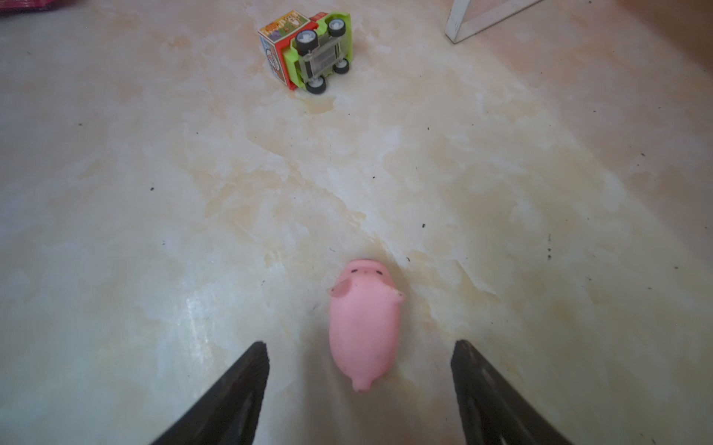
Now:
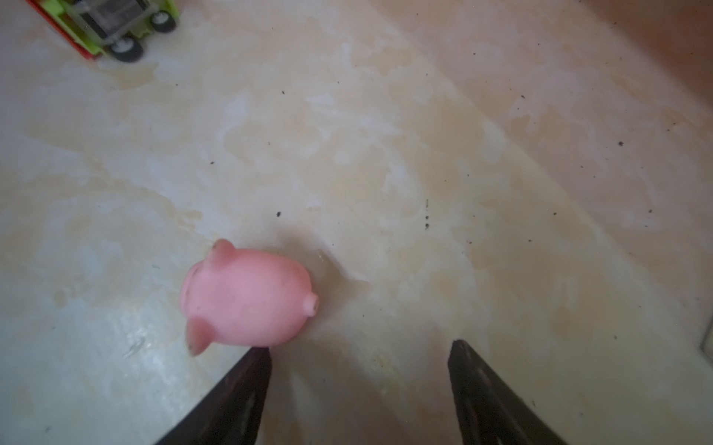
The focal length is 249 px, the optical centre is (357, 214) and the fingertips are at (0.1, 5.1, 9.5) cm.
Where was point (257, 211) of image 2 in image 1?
[407, 221]
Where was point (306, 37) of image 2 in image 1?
[447, 86]
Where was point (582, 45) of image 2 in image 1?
[706, 111]
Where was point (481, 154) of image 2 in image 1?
[601, 202]
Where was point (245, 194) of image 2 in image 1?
[398, 205]
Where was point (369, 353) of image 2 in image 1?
[497, 356]
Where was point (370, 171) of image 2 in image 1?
[499, 202]
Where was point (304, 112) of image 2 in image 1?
[444, 146]
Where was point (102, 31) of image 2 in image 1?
[311, 73]
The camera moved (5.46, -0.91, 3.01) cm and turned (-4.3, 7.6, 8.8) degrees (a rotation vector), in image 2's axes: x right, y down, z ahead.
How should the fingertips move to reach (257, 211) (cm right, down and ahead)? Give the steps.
In image 1: (407, 221)
Lens distortion: small
Without the rotation = (407, 221) rotated by (4.3, -7.6, -8.8) degrees = (373, 197)
Parallax in x = 373 - 257 = 116 px
Pixels from centre = 373 - 357 = 16 px
Depth = (focal length * move right - pixels from centre * move ahead) / parallax = (249 * 5.46 - 16 * 3.01) / 116 = (1359.54 - 48.16) / 116 = 1311.38 / 116 = 11.3 cm
Right of the camera = (x - centre x) * depth / focal length = (257 - 357) * 11.3 / 249 = -4.5 cm
Down from the camera = (y - centre y) * depth / focal length = (211 - 214) * 11.3 / 249 = -0.1 cm
Offset = (right, down, depth) - fingertips = (-4.5, -0.1, 11.3) - (0.1, 5.1, 9.5) = (-4.6, -5.2, 1.8) cm
Would closing now pinch that exact spot? no
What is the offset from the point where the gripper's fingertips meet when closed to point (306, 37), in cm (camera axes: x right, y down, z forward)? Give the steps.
In image 1: (447, 86)
Lens distortion: small
Without the rotation = (447, 86) rotated by (4.3, -7.6, -8.8) degrees = (392, 56)
Parallax in x = 392 - 306 = 86 px
Pixels from centre = 392 - 357 = 35 px
Depth = (focal length * move right - pixels from centre * move ahead) / parallax = (249 * 5.46 - 35 * 3.01) / 86 = (1359.54 - 105.35) / 86 = 1254.19 / 86 = 14.6 cm
Right of the camera ~ -3.0 cm
Down from the camera ~ -9.6 cm
Offset = (right, down, depth) - fingertips = (-3.0, -9.6, 14.6) - (0.1, 5.1, 9.5) = (-3.1, -14.7, 5.1) cm
Would closing now pinch that exact spot? no
